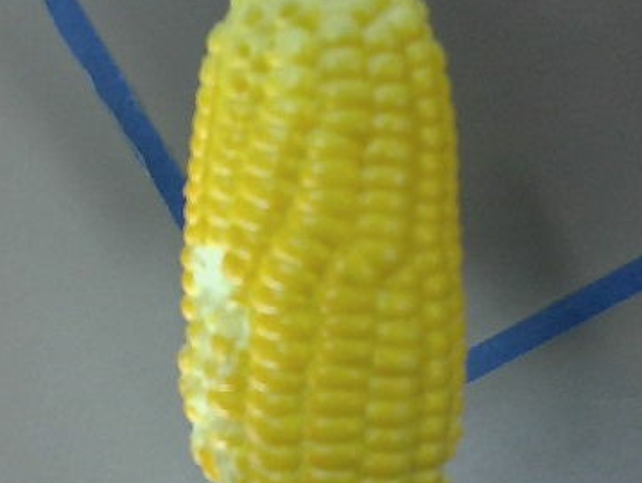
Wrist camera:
lens-to-spot at (x=34, y=151) distance (m): 0.25
the spot at (x=590, y=148) range from camera (m): 0.25
depth to the spot at (x=318, y=347) (m): 0.12
the spot at (x=36, y=182) to the spot at (x=590, y=148) straight line (m): 0.16
farther item, the spot at (x=309, y=49) vs the spot at (x=36, y=182): spot at (x=36, y=182)
